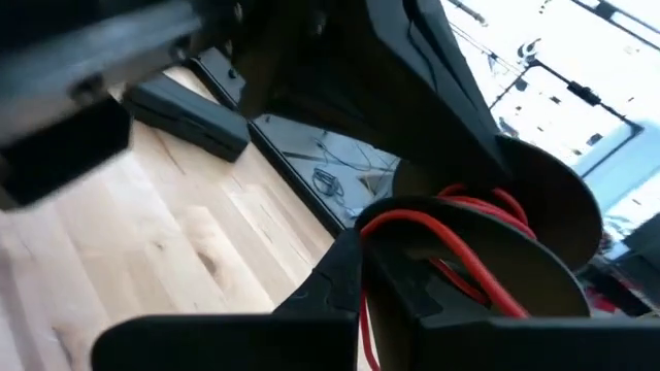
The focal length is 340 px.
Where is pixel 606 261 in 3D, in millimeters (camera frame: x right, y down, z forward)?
(1776, 476, 2134)

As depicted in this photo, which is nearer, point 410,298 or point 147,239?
point 410,298

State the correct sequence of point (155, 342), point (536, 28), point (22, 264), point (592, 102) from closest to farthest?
point (155, 342) → point (22, 264) → point (592, 102) → point (536, 28)

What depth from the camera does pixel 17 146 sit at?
0.065 metres

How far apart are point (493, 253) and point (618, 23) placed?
3639 millimetres

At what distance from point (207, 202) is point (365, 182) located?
3.278 m

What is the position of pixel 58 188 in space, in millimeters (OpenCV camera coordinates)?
(-59, 0, 71)

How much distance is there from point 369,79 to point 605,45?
368.4 centimetres

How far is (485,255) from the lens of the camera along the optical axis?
8.7cm

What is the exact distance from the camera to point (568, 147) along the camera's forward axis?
3.079 m

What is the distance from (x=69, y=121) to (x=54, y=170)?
1.1 centimetres

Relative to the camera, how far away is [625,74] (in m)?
2.716

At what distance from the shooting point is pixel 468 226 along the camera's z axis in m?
0.087

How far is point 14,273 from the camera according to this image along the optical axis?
7.67 inches

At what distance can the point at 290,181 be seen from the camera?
20.72 inches

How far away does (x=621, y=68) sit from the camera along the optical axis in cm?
271.6

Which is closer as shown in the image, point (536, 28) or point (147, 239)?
point (147, 239)
